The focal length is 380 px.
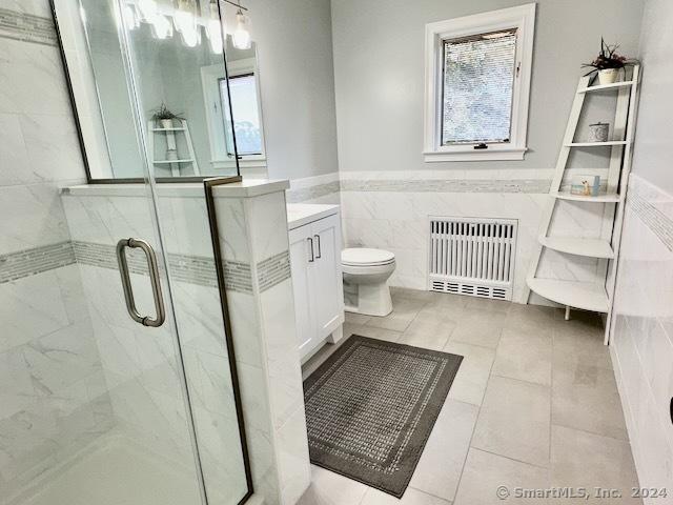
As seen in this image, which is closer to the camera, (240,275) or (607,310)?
(240,275)

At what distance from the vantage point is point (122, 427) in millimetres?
1739

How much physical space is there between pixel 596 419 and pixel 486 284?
1.42m

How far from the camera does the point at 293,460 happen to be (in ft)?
4.51

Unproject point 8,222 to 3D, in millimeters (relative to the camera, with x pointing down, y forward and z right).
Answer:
(-107, 1377, -1175)

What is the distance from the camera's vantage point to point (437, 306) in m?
2.96

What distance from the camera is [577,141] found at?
252 cm

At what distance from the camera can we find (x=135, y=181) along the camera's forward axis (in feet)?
4.81

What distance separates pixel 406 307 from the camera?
2.97 metres

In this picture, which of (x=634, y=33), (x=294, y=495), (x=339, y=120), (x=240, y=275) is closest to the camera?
(x=240, y=275)

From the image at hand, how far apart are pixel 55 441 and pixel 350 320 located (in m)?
1.79

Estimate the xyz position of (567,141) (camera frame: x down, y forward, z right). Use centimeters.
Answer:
(-71, 247, 149)

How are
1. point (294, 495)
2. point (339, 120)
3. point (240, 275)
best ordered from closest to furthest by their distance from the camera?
point (240, 275)
point (294, 495)
point (339, 120)

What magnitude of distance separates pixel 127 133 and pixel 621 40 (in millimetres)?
2770

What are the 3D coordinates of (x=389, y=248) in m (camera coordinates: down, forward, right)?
(-0.03, 3.36, 0.46)

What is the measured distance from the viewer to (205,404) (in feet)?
4.46

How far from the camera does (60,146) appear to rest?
1.52 metres

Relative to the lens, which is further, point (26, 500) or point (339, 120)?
point (339, 120)

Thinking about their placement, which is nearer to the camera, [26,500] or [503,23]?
[26,500]

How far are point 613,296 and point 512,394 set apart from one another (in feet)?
3.13

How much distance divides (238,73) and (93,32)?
91 cm

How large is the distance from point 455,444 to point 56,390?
168 centimetres

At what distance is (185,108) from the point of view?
4.98 ft
